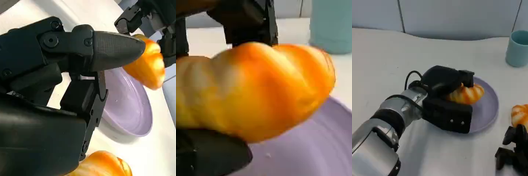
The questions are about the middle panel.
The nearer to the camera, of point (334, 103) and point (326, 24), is point (334, 103).
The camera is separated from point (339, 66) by 0.341 m.
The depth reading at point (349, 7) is 0.323 m.
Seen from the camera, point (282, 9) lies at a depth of 0.461 m.
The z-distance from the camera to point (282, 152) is 0.214 m.
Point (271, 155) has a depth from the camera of 0.211 m.
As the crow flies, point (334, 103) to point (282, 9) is 0.278 m.
